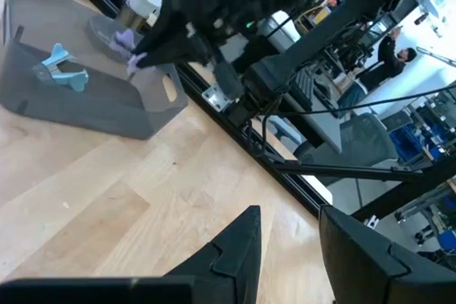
How big a vertical shift, in the gripper's frame, aims the gripper at the grey bin at (71, 102)? Roughly is fine.
Answer: 12 millimeters up
Depth to the grey bin at (71, 102), please. Roughly is fine.
Answer: ~310 millimeters
Where does the grey bin at (71, 102) sit, left or right, with respect to the gripper?
Answer: Left
